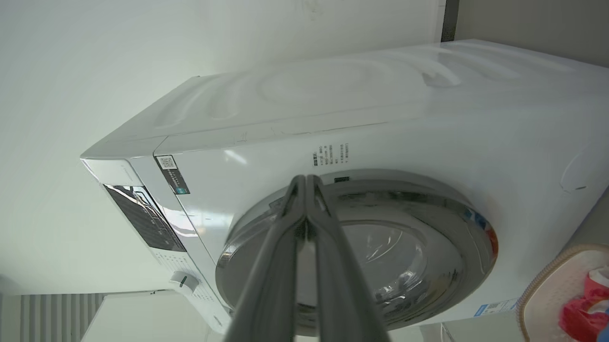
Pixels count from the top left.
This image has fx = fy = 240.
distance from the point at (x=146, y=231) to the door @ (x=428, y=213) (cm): 43.9
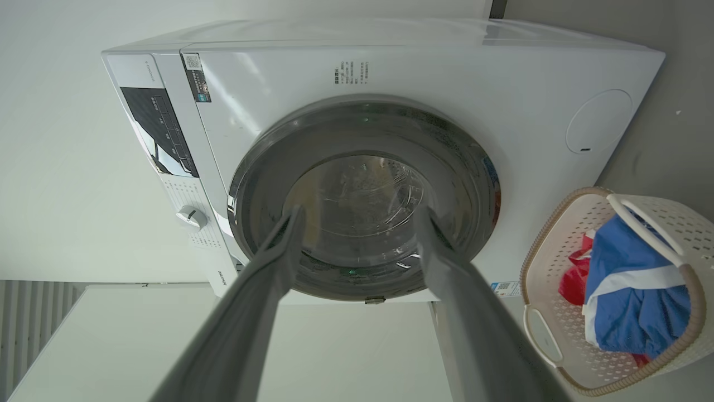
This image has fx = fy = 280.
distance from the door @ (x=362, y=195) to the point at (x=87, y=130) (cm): 123.3
